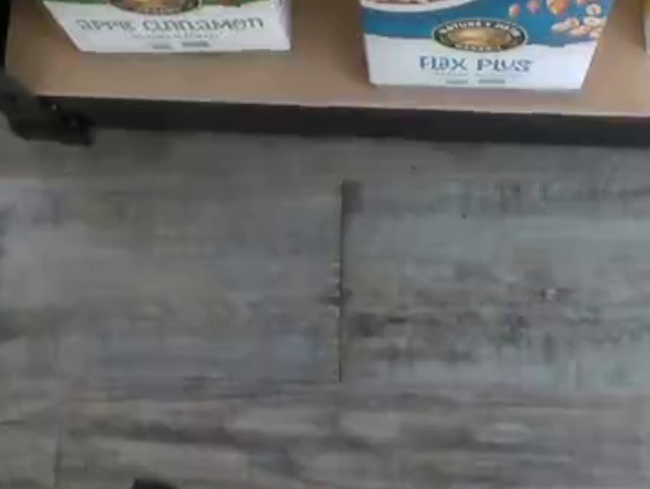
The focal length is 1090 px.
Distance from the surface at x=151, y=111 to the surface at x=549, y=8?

27.2 cm.

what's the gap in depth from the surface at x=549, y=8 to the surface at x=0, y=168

21.9 cm.

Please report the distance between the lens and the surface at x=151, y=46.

64.9 cm.

